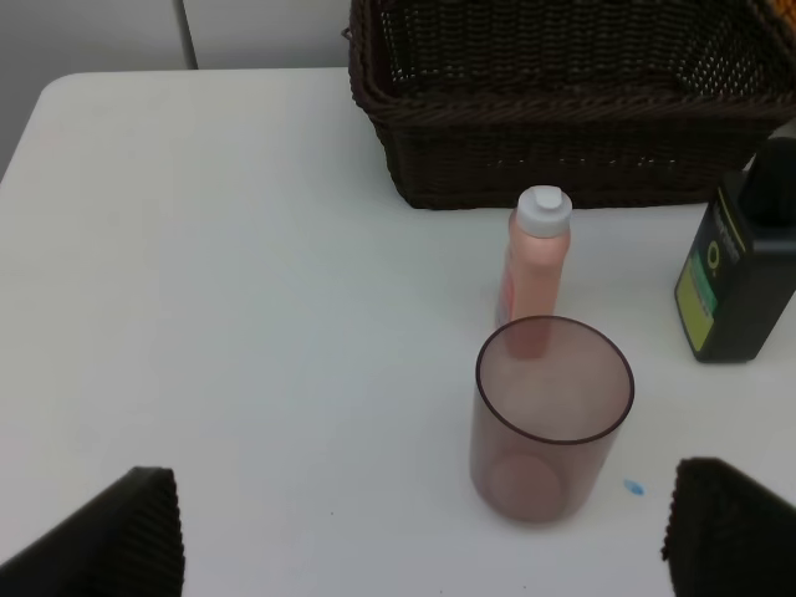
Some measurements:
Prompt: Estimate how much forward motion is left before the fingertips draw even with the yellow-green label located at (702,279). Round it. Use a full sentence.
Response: The axial distance from the jaws to the yellow-green label located at (702,279) is 0.31 metres.

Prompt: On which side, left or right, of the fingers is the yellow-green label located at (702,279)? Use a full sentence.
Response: Measured against the claw, the yellow-green label located at (702,279) lies right.

